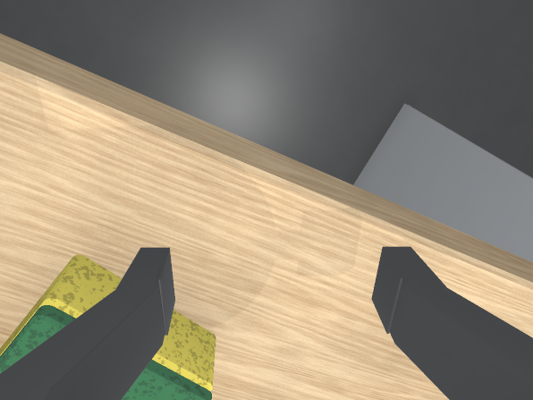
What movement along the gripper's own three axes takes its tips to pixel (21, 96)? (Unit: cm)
Left 7.2 cm, up 4.5 cm and forward 2.4 cm.
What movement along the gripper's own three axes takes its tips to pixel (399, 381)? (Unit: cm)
Right 6.0 cm, down 7.8 cm and forward 2.3 cm.
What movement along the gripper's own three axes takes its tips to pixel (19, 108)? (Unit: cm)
Left 7.3 cm, up 4.2 cm and forward 2.4 cm.
